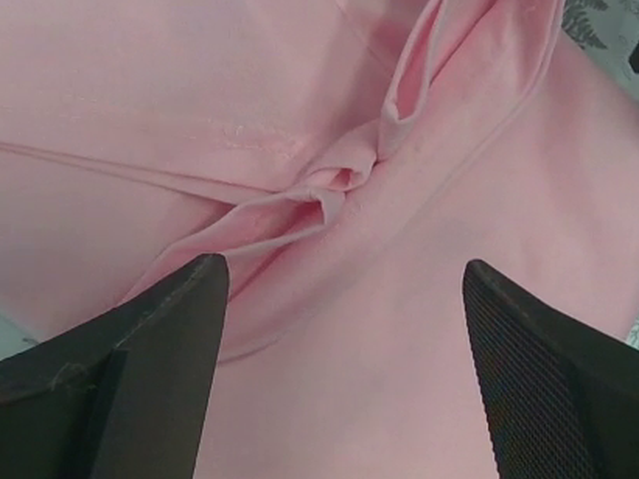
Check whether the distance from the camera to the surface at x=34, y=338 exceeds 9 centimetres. Yes
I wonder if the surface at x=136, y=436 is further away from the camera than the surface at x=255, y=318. No
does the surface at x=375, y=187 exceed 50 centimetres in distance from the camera No
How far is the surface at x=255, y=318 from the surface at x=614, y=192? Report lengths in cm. 17.7 centimetres
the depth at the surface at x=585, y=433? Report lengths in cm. 7.3 centimetres
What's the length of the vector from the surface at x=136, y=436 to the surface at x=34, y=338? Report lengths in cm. 12.3 centimetres
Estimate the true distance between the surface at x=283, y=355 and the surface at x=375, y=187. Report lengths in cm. 7.1 centimetres
